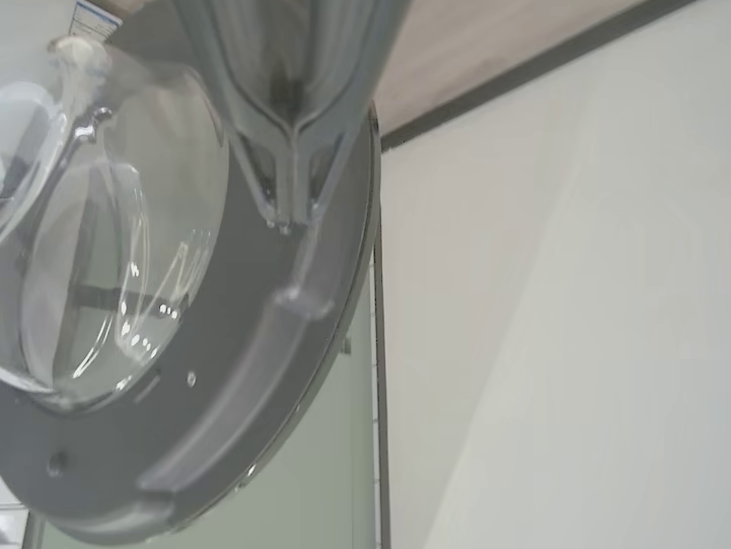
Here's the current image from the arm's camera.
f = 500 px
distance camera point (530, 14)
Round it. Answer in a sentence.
It's 86cm away.
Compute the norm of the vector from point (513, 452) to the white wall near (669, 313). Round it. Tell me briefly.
About 29cm.
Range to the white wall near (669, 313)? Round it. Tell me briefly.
Roughly 74cm from the viewpoint.
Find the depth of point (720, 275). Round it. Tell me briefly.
Close to 71cm.
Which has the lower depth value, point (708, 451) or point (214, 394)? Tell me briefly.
Should be point (214, 394).
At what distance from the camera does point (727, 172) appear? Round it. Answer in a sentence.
I'd say 74cm.
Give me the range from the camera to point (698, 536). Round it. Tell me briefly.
Around 64cm.
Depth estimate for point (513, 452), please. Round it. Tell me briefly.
Close to 80cm.
